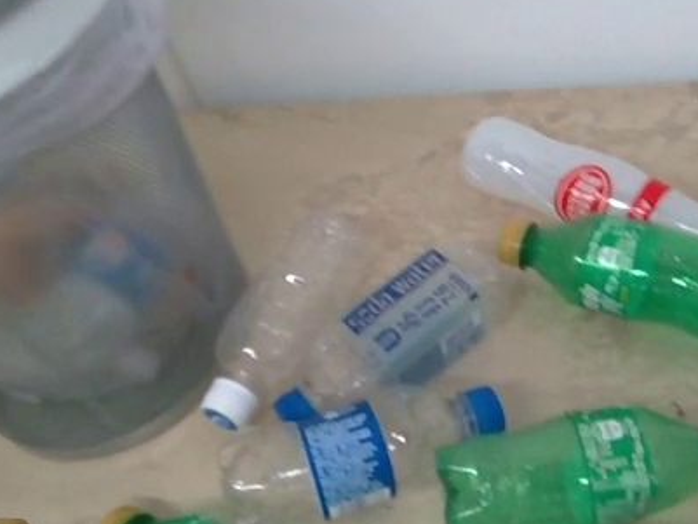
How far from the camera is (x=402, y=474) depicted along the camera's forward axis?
0.353 meters

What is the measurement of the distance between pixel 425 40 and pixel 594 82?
0.158 meters

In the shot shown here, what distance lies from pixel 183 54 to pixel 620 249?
0.518m

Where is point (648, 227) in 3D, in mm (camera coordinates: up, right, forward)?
(21, 179, 404)

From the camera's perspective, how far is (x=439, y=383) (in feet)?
1.428

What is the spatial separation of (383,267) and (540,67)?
0.838 feet

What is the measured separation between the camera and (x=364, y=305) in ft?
1.388

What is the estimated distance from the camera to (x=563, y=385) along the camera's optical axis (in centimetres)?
41.2

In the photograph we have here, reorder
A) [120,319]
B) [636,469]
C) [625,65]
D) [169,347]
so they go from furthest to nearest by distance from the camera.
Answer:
[625,65]
[169,347]
[120,319]
[636,469]

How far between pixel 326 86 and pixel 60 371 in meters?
0.421

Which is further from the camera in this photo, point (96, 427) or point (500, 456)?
point (96, 427)

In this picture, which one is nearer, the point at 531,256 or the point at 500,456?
the point at 500,456

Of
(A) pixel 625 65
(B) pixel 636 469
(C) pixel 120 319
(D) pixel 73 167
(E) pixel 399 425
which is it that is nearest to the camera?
(B) pixel 636 469

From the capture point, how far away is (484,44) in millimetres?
627

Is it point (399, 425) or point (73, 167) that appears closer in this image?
point (73, 167)

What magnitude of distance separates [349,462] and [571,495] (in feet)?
0.364

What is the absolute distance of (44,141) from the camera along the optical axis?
31.7cm

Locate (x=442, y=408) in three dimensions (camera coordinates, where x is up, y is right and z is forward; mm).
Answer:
(-81, 52, 374)

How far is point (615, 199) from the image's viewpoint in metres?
0.448

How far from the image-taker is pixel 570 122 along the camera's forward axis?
1.912 feet

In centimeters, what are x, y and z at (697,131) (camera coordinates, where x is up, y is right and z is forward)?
(10.3, 27.5, 53.6)

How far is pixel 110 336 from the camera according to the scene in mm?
398

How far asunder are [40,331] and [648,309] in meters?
0.345
